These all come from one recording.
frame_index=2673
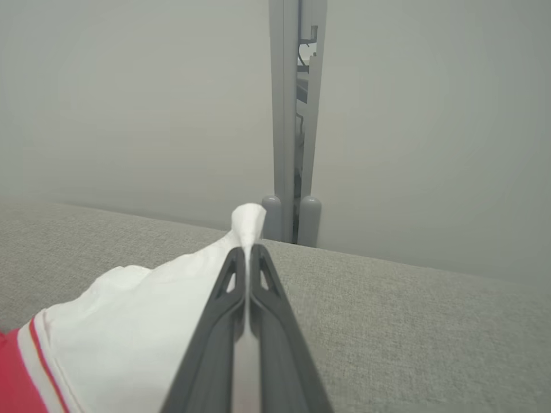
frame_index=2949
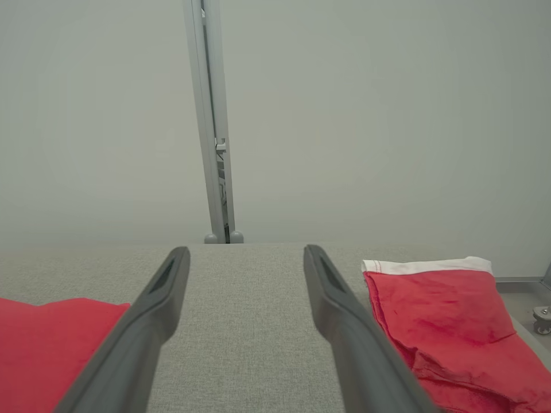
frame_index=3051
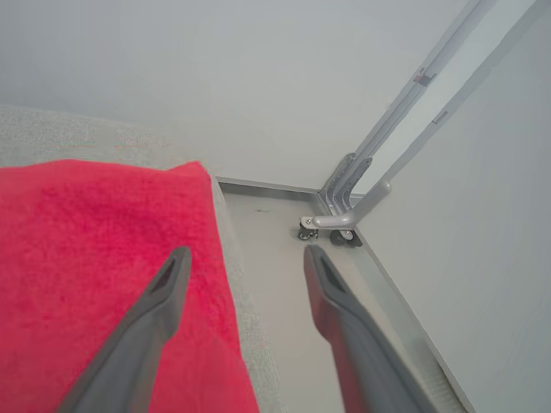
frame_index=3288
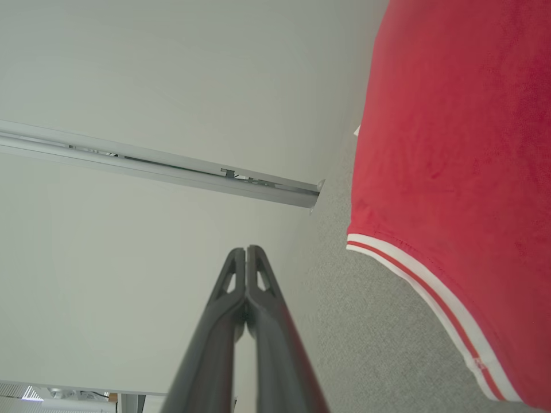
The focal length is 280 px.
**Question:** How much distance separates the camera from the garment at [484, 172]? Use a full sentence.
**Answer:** Along the camera's viewing axis, the garment at [484, 172] is 134 mm out.

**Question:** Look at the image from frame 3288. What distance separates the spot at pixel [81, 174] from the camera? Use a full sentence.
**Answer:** The z-distance from the camera to the spot at pixel [81, 174] is 662 mm.

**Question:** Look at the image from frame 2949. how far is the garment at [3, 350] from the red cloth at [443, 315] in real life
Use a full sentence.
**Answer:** The straight-line distance between the red cloth at [443, 315] and the garment at [3, 350] is 407 mm.

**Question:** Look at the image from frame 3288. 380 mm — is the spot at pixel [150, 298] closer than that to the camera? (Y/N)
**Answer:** N

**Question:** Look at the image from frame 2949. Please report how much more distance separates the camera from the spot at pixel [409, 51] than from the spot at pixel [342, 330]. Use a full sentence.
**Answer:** Measured from the camera, the spot at pixel [409, 51] sits behind the spot at pixel [342, 330] by 585 mm.

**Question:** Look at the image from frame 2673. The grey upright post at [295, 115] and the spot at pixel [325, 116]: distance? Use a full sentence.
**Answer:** Going straight from the grey upright post at [295, 115] to the spot at pixel [325, 116] covers 44 mm.

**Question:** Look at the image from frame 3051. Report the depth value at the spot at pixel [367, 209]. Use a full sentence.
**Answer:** The spot at pixel [367, 209] is at a depth of 819 mm.

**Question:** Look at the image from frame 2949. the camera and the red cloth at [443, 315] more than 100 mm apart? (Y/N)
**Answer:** Y

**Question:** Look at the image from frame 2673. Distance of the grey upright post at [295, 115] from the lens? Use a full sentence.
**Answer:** From the lens, the grey upright post at [295, 115] is about 447 mm away.

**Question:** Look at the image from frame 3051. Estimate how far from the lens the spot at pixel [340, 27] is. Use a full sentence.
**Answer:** The spot at pixel [340, 27] has a depth from the camera of 602 mm.

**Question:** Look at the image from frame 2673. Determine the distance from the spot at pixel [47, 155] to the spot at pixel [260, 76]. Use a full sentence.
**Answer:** As the crow flies, the spot at pixel [47, 155] to the spot at pixel [260, 76] is 613 mm.

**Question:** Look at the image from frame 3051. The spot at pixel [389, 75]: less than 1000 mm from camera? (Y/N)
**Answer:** Y

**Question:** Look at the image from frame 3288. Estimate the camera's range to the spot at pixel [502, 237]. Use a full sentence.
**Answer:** The spot at pixel [502, 237] appears at a camera distance of 128 mm.

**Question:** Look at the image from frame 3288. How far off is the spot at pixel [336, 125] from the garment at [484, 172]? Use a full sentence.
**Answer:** The estimated distance from the spot at pixel [336, 125] to the garment at [484, 172] is 590 mm.

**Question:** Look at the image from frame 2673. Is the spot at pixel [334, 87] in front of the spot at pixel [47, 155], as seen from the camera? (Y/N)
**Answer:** Y

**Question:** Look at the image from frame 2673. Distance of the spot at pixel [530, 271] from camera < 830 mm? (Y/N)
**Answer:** Y

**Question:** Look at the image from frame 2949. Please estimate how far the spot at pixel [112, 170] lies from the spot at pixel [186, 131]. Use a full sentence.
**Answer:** The Euclidean distance from the spot at pixel [112, 170] to the spot at pixel [186, 131] measures 227 mm.

